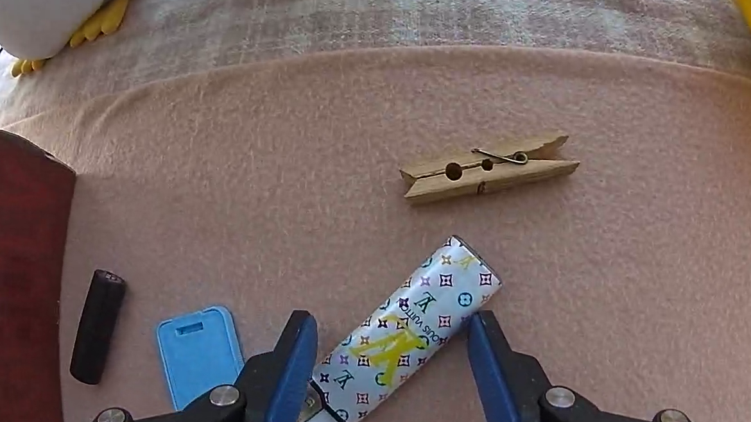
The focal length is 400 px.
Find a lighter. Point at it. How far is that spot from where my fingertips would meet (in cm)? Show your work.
Where the fingertips would meet: at (394, 328), depth ≈ 12.9 cm
Lighter: at (369, 365), depth ≈ 11.7 cm
Ahead = object depth − fingertip depth = 11.7 − 12.9 = -1.2 cm
Right of the fingertips ≈ -0.8 cm
Down from the fingertips ≈ 0.9 cm
Straight-line distance = √(ahead² + right² + down²) = √((-1.2)² + (-0.8)² + 0.9²) = 1.7 cm
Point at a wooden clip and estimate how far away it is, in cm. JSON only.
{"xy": [511, 163], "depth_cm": 12.5}
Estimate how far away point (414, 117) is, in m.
0.14
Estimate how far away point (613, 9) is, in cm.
14.7
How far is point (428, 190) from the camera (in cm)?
12.7
